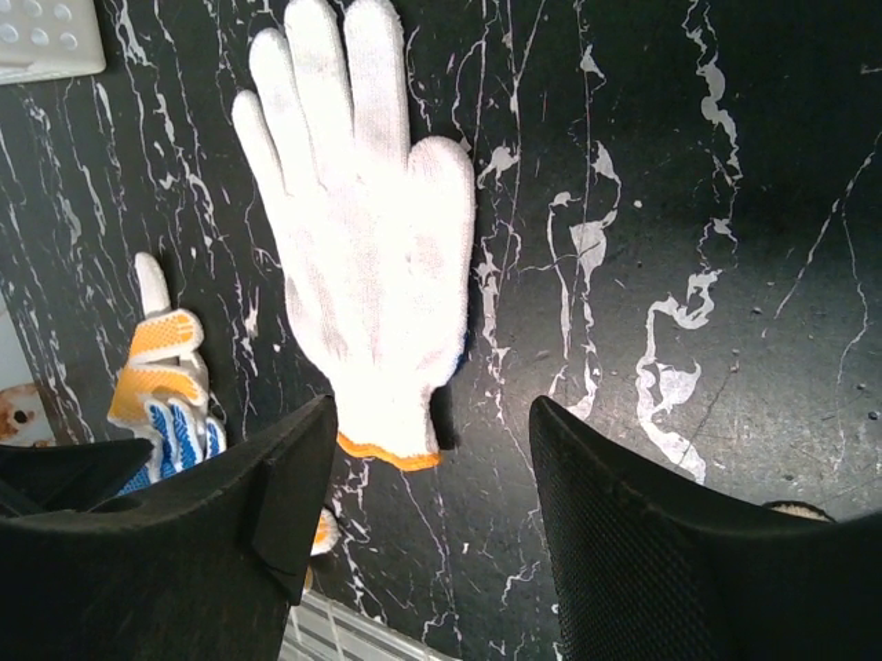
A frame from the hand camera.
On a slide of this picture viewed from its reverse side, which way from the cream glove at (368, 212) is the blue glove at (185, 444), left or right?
Right.

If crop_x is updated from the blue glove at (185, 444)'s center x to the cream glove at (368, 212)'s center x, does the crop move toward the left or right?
Right.

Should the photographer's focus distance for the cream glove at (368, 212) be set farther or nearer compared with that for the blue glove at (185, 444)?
Nearer.

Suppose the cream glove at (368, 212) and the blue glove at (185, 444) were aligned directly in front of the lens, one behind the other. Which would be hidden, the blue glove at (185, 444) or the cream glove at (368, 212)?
The blue glove.

